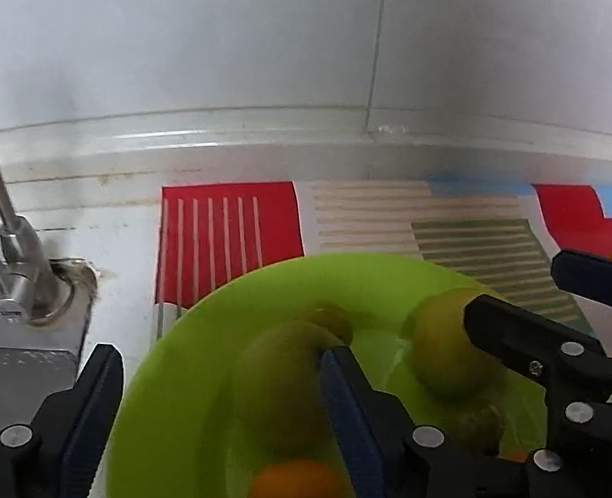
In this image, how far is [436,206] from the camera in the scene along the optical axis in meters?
0.300

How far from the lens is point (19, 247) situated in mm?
192

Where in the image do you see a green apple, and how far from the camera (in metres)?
(275, 385), 0.145 metres

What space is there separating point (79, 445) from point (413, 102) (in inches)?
11.45

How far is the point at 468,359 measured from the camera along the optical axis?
16.8 centimetres

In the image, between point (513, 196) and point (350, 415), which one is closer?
point (350, 415)

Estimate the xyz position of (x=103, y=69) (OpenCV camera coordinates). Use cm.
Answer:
(-12.3, -11.4, 23.1)

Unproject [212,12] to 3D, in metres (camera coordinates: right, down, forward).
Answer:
(-0.050, -0.141, 0.224)

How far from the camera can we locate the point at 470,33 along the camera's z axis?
0.855 feet

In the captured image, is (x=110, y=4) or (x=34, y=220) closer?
(x=110, y=4)

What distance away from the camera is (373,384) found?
195 millimetres

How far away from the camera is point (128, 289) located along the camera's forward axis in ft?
0.744

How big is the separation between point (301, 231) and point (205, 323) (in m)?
0.096

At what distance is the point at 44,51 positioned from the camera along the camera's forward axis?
21.1 cm

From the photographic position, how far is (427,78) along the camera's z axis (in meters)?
0.280

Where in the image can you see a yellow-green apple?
[445,348]

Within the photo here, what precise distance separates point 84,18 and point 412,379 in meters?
0.269

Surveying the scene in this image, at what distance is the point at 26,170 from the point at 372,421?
27.8 centimetres

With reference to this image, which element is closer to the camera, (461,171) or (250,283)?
(250,283)
